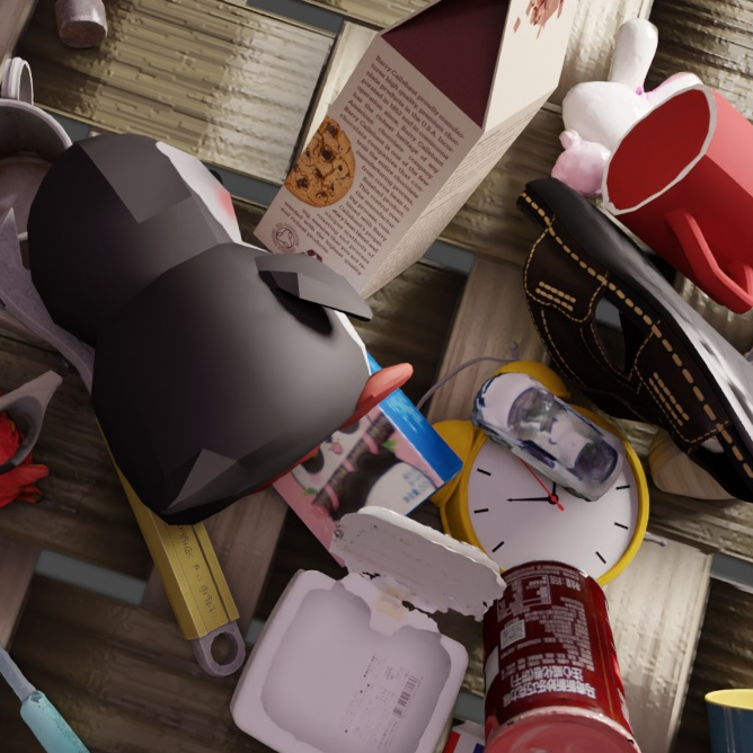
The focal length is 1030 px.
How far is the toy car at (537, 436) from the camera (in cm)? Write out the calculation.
Opposite edges: (481, 386), (615, 482)
Actual span: about 8.8 cm
Apparent span = sqrt((615 - 481)^2 + (482 - 386)^2) = 165 px
Depth = focal length * actual span / apparent span = 1030 * 8.8 / 165 = 54.9 cm
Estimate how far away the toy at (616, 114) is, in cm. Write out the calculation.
Opposite edges: (688, 72), (577, 192)
Actual span: about 10.3 cm
Apparent span = sqrt((688 - 577)^2 + (192 - 72)^2) = 163 px
Depth = focal length * actual span / apparent span = 1030 * 10.3 / 163 = 65.1 cm
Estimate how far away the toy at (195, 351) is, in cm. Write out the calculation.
Opposite edges: (79, 140), (297, 465)
Actual span: about 18.5 cm
Apparent span = sqrt((297 - 79)^2 + (465 - 140)^2) = 391 px
Depth = focal length * actual span / apparent span = 1030 * 18.5 / 391 = 48.7 cm
